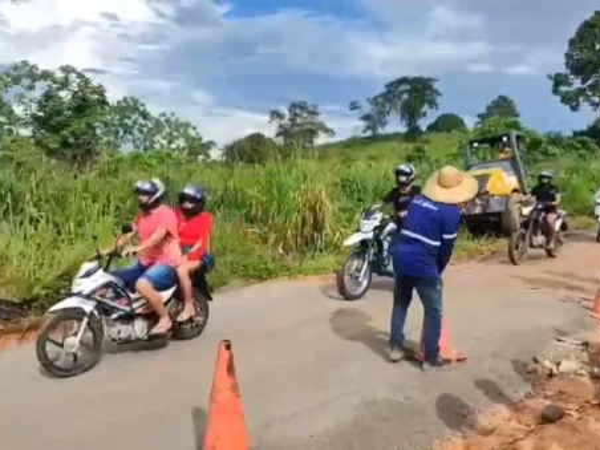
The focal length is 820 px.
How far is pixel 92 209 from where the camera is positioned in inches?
465

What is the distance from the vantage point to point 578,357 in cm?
804

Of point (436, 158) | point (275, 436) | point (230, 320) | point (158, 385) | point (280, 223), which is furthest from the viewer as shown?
point (436, 158)

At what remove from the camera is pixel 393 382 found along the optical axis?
22.8 ft

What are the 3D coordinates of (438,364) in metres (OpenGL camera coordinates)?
(1.23, -1.24, -7.29)

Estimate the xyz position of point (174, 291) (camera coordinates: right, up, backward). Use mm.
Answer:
(-1203, -636, -7879)

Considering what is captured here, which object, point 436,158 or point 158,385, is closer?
point 158,385

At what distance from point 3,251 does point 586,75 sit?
144ft

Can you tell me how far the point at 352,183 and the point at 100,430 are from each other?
1219 centimetres

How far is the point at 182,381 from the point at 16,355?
2.12 metres

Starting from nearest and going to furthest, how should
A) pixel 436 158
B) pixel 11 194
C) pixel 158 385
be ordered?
pixel 158 385 → pixel 11 194 → pixel 436 158

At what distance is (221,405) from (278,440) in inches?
30.2

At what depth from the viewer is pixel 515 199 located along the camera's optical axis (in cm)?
1641

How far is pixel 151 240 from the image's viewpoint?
745 centimetres

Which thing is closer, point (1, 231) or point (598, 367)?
point (598, 367)

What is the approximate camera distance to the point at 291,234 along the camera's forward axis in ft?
46.2

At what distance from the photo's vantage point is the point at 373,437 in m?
5.90

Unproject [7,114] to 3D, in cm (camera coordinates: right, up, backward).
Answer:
(-628, 236, -1765)

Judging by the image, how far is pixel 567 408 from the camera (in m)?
6.74

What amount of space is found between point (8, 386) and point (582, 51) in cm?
4604

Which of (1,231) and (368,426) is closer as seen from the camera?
(368,426)

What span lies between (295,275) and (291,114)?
9517mm

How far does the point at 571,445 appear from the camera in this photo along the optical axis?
5.88m
